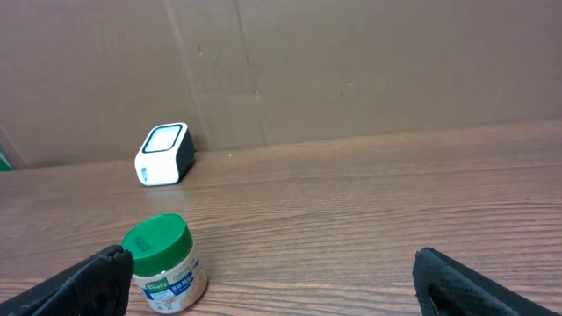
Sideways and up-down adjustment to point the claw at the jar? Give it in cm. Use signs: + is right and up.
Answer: (-10.6, -14.6)
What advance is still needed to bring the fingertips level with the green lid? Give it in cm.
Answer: 14.6
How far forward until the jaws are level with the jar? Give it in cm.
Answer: 12.9
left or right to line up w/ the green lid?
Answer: left
